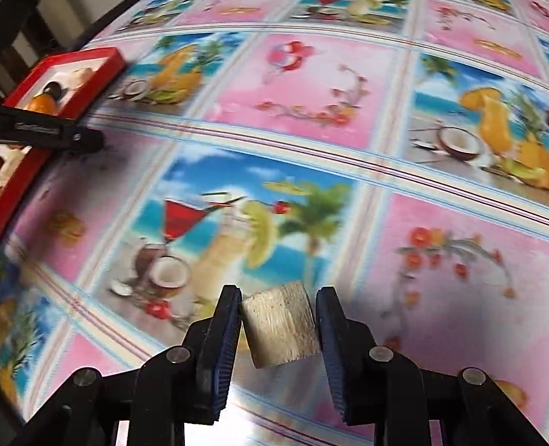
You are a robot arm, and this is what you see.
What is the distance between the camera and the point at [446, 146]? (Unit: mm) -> 179 millimetres
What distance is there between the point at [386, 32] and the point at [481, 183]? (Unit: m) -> 0.181 metres
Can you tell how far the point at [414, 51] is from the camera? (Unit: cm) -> 22.9 centimetres
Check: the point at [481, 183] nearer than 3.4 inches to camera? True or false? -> false
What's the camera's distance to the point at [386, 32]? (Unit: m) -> 0.247 metres
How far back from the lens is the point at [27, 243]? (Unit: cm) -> 20.7 centimetres
